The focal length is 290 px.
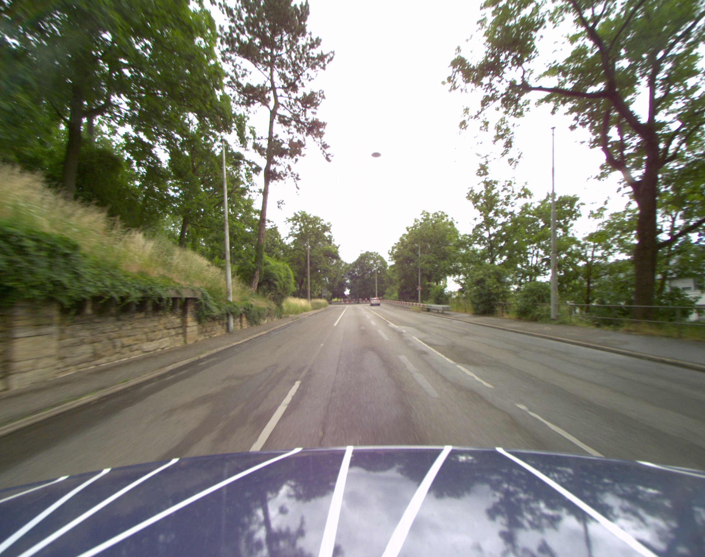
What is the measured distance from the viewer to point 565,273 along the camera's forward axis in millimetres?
27352

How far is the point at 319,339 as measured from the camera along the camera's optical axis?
11720mm

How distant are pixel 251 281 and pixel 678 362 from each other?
24337mm

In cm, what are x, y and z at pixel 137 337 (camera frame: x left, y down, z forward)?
(582, 162, 774)

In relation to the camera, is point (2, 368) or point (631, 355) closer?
point (2, 368)

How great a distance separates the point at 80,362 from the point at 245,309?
8773 millimetres

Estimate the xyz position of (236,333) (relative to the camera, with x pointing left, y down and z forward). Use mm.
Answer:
(5485, 2622, 13471)

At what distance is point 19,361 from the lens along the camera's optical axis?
15.9 feet

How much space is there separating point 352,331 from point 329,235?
1483 inches

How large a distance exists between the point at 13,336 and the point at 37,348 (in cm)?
43

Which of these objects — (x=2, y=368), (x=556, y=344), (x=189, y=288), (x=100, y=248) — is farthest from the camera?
(x=189, y=288)

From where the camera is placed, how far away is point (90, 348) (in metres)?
6.33

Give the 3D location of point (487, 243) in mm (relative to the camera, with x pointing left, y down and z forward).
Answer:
(-10305, -2592, 22545)

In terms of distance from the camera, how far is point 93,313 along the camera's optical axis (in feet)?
21.3

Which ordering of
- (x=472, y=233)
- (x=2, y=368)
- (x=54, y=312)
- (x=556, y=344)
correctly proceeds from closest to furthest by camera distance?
1. (x=2, y=368)
2. (x=54, y=312)
3. (x=556, y=344)
4. (x=472, y=233)

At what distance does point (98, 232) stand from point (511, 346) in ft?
39.0

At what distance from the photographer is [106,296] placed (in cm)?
639

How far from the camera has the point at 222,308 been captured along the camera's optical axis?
12.2 meters

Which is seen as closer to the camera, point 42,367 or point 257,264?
point 42,367

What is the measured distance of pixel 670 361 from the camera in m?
6.56

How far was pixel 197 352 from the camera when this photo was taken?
9092 mm

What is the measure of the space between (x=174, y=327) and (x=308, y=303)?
25.7m
